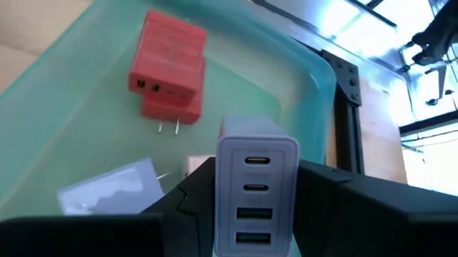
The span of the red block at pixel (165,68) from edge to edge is 4.3 centimeters.
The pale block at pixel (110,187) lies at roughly 14.5 centimeters from the camera.
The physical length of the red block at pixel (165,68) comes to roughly 6.3 centimeters.
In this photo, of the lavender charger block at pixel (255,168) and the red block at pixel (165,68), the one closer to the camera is the lavender charger block.
